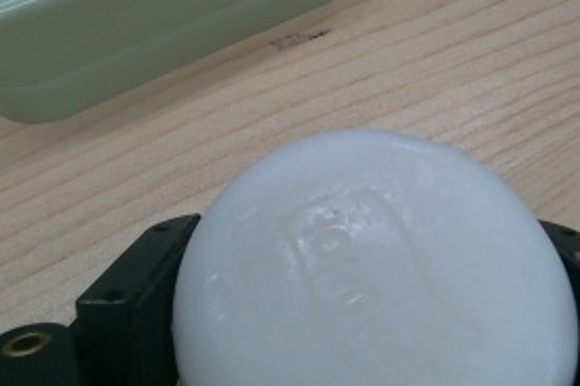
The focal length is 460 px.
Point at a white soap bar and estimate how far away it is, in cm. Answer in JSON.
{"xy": [376, 319], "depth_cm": 6.6}
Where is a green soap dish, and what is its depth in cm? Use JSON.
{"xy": [55, 34], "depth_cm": 10.9}
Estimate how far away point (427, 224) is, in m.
0.07
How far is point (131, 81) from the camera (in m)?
0.13
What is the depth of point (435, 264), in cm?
6.9
